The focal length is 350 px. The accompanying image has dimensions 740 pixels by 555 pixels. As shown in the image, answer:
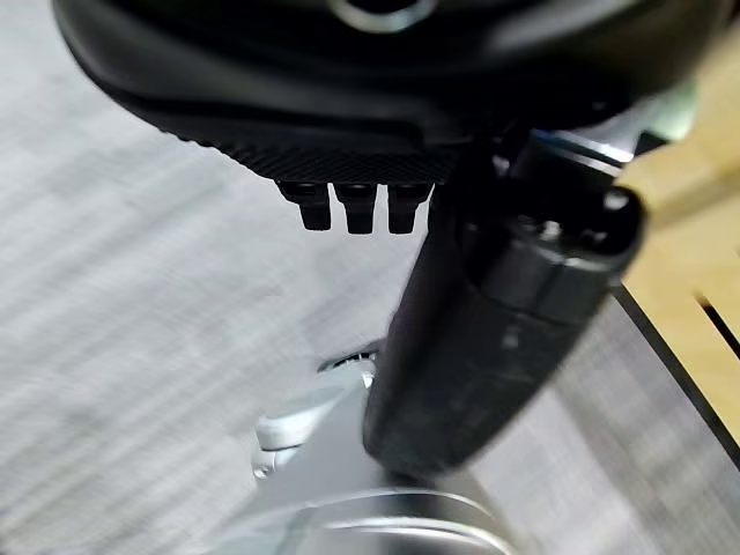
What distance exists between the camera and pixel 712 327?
0.493 metres

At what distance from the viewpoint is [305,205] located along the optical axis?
5.19 inches

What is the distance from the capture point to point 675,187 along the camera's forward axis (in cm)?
42.4

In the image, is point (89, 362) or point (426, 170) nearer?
point (426, 170)

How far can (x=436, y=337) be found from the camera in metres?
0.065

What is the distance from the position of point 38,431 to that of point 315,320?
1.525 ft

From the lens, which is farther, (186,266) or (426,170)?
(186,266)

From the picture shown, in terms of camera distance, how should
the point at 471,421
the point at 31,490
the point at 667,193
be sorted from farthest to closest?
the point at 31,490 > the point at 667,193 > the point at 471,421

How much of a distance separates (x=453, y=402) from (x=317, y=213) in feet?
0.328

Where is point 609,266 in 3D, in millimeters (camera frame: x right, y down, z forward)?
(31, -3, 49)

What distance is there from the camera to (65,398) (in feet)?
1.854

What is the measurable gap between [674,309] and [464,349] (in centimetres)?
62.6

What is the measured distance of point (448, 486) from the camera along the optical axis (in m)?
0.134

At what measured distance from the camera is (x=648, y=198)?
46.3cm

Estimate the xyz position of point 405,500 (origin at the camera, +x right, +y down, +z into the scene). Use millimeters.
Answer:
(6, 75, 126)

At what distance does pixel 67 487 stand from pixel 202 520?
217 mm

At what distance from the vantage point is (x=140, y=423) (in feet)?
1.882

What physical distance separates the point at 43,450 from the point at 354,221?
0.719 meters

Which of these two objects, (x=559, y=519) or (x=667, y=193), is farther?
(x=559, y=519)

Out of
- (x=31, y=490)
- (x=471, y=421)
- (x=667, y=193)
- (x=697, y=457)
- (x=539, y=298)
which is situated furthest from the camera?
(x=697, y=457)

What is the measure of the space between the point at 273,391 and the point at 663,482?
748 mm

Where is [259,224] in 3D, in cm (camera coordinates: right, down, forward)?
(-23.3, -12.1, 64.0)

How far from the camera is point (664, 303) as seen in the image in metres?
0.542
